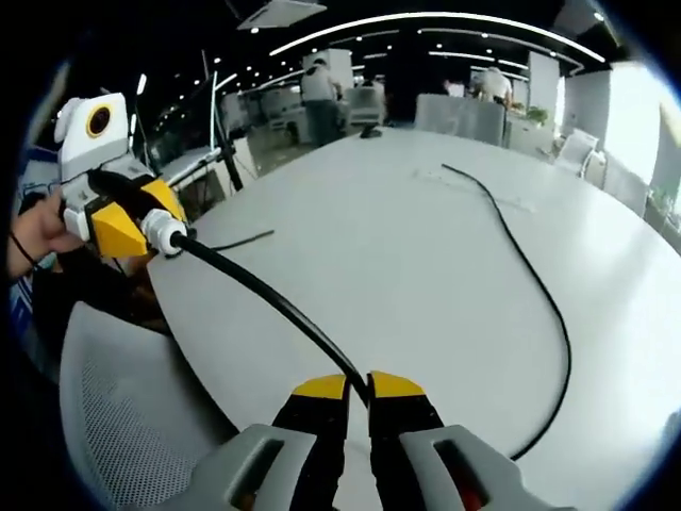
**Depth estimate for the point at column 411, row 215, please. (Unit: cm) Digits only.**
39.0

**depth of the point at column 352, row 170
(Unit: cm) Digits only.**
58.1

**Is the point at column 363, row 431 at a shallower depth than the point at column 448, row 163? Reply YES or NO.**
YES

**Has the point at column 260, row 428 got more than 2 centimetres of space between it and the camera? Reply YES or NO.**
YES

**What's the depth to the point at column 188, row 394, in cm? Digits only.**
19.6

**What's the z-distance of the point at column 499, row 149 from the camera, in cm? Digits only.**
71.7

**Distance, the point at column 499, row 149 to the point at column 411, row 215, in cm? Digits only.**
74.1

